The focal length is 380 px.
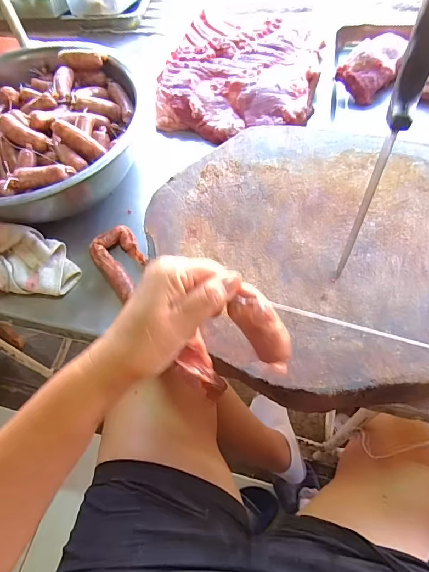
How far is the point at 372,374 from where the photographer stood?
37.6cm

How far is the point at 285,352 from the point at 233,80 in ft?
1.982

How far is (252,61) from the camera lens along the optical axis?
72.4cm

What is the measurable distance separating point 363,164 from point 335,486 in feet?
1.434

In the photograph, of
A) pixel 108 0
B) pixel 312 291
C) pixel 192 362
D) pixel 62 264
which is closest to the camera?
pixel 192 362

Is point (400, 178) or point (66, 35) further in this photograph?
point (66, 35)

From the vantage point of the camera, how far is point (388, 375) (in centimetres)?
37.5

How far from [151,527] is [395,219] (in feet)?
1.495

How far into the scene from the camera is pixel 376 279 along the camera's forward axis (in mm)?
432

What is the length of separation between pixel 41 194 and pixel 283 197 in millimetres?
324

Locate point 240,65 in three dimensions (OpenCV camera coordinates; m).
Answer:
(0.050, -0.421, 0.722)

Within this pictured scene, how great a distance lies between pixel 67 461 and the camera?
0.290 metres

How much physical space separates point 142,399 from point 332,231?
0.331 m

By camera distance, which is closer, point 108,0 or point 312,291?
point 312,291

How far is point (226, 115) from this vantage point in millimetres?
703

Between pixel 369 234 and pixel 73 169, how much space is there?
0.402 metres

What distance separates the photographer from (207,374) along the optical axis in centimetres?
39.1

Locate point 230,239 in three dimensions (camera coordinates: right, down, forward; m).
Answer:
(0.020, -0.058, 0.478)

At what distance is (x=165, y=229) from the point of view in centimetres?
49.1

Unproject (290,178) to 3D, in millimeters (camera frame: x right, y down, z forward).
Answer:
(104, -148, 521)

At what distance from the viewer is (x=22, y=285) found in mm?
555

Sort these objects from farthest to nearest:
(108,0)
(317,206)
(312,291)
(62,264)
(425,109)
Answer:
(108,0), (425,109), (62,264), (317,206), (312,291)

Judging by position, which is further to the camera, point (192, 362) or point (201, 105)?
point (201, 105)
